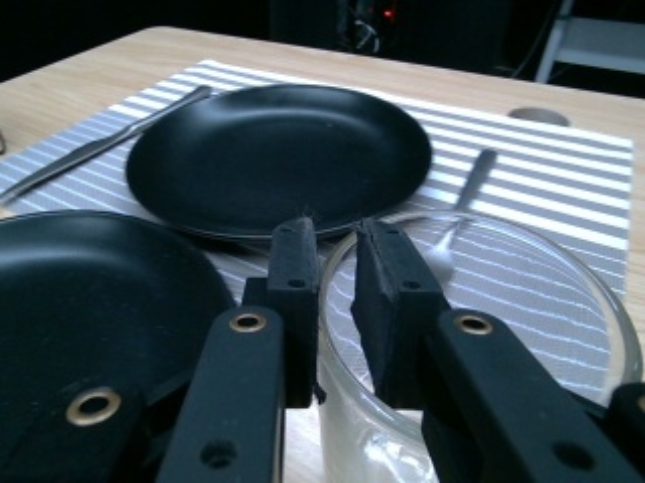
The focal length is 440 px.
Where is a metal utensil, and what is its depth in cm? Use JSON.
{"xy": [97, 145], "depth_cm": 36.6}
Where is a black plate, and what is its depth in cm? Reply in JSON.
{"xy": [269, 155], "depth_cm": 33.5}
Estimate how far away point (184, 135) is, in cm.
35.1
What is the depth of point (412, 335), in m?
0.078
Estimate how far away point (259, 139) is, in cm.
35.4
